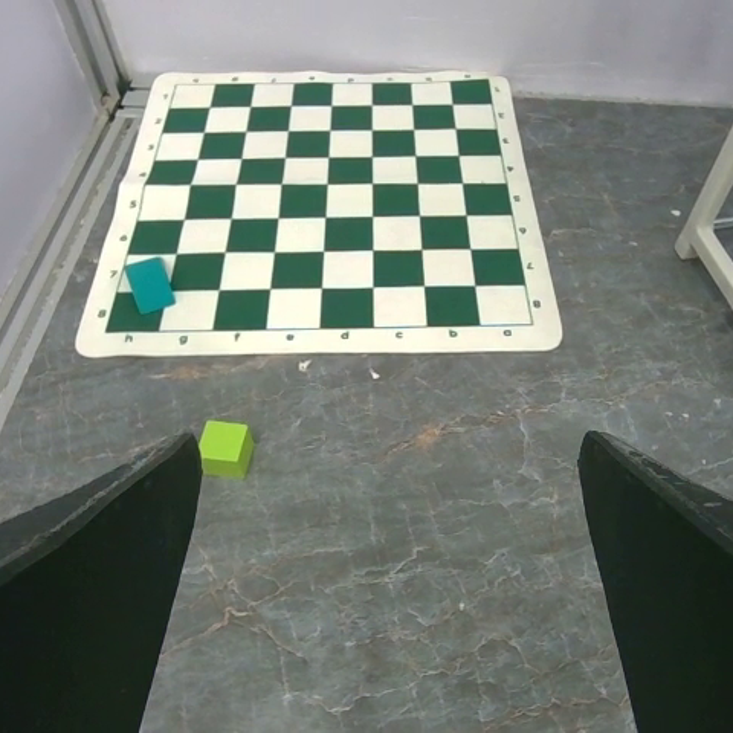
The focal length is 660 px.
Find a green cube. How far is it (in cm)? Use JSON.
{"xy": [228, 439], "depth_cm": 38.2}
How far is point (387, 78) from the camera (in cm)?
62.8
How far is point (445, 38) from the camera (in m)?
0.61
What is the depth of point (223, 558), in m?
0.37
